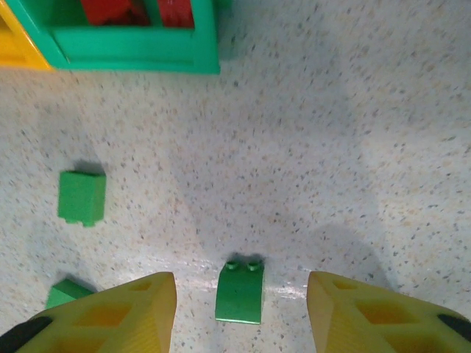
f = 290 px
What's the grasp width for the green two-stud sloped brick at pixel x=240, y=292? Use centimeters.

Maybe 3.1 centimeters.

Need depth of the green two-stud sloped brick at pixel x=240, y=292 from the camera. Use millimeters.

Around 199 millimeters.

